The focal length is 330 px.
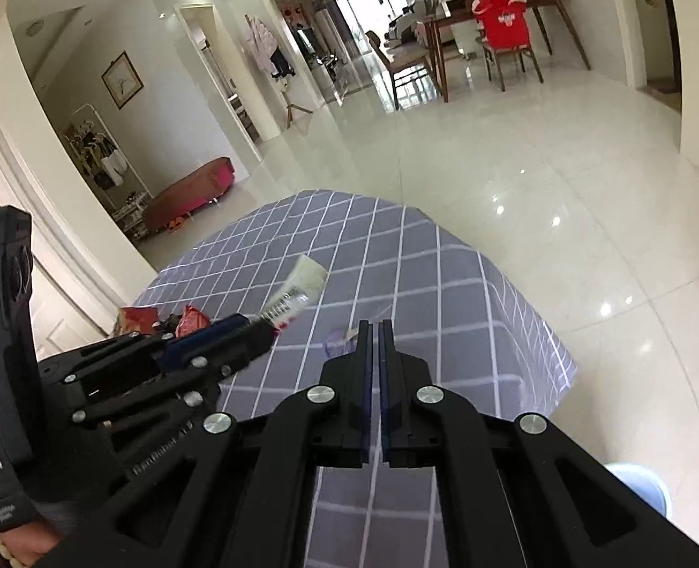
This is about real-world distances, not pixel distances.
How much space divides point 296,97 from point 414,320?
4.243 metres

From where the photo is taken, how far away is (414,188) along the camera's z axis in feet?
5.310

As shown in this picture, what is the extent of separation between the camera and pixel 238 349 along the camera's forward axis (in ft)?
0.484

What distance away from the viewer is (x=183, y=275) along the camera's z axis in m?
0.432

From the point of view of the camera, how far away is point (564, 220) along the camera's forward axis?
104.1 centimetres

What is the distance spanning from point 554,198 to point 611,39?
1697 millimetres

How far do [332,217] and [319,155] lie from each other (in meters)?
2.429

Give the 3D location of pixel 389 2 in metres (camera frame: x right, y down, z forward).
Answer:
(0.507, -4.061, 3.469)

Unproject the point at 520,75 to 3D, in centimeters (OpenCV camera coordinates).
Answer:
(148.2, -179.3, 215.8)

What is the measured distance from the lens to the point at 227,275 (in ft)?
1.214

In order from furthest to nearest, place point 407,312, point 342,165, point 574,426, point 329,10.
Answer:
point 329,10, point 342,165, point 574,426, point 407,312

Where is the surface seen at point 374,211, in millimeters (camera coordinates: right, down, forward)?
(25, -72, 322)

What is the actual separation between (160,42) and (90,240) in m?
2.047

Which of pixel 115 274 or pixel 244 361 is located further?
pixel 115 274

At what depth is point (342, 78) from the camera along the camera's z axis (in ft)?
13.249

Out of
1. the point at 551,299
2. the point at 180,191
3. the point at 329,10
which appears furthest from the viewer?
the point at 329,10

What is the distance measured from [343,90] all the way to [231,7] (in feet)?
6.496

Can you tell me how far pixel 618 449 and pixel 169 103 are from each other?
3600 mm

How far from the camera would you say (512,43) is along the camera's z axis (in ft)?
5.681

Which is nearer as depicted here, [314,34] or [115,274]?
[115,274]

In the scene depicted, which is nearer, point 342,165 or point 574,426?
point 574,426

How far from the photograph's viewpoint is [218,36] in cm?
274.0

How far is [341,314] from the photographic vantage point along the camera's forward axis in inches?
9.74
